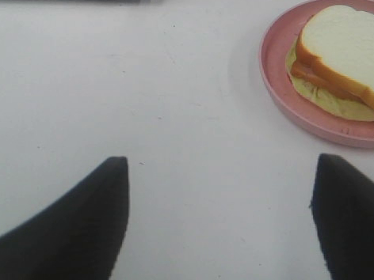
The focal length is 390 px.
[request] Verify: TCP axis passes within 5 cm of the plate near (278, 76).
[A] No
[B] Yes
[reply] [A] No
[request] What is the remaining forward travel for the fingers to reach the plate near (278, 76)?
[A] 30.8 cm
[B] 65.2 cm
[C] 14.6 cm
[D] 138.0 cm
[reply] [A] 30.8 cm
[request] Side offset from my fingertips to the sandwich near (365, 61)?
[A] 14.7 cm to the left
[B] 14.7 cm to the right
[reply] [B] 14.7 cm to the right
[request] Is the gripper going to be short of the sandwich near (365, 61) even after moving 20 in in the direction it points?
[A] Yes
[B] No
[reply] [B] No
